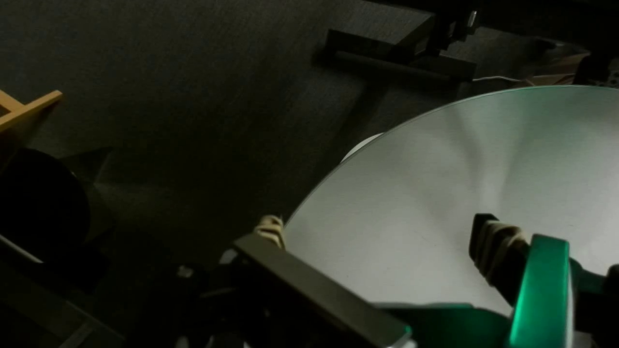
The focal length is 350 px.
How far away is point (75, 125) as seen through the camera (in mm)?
1799

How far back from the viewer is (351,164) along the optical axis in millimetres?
537

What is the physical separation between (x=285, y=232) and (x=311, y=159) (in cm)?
117.0

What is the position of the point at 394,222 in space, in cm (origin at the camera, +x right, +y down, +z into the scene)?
(13.0, 7.2, 55.0)

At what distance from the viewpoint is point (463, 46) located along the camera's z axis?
157.1 cm

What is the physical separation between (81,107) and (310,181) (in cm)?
120.5

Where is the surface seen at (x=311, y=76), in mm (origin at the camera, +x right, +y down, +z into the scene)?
(3, -463, 1646)

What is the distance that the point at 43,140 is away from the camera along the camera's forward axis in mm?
1832

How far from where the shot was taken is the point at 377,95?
1.64 metres

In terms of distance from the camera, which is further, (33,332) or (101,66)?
(33,332)

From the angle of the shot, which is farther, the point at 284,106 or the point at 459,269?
the point at 284,106

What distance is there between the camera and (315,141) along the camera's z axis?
1.71 meters

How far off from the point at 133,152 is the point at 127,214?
0.34m

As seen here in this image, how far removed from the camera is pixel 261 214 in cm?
181.4

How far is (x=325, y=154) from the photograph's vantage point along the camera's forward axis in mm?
1717

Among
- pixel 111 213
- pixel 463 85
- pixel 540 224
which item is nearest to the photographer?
pixel 540 224

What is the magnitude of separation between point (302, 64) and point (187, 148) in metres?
0.70

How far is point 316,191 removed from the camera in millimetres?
555

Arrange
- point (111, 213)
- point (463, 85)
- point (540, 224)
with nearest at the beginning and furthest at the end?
point (540, 224), point (463, 85), point (111, 213)

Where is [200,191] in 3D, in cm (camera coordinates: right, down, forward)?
(-56.1, 8.1, 181.6)

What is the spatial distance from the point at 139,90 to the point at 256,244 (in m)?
1.86

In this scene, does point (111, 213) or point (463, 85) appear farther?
point (111, 213)

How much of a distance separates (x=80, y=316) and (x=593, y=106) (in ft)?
8.20
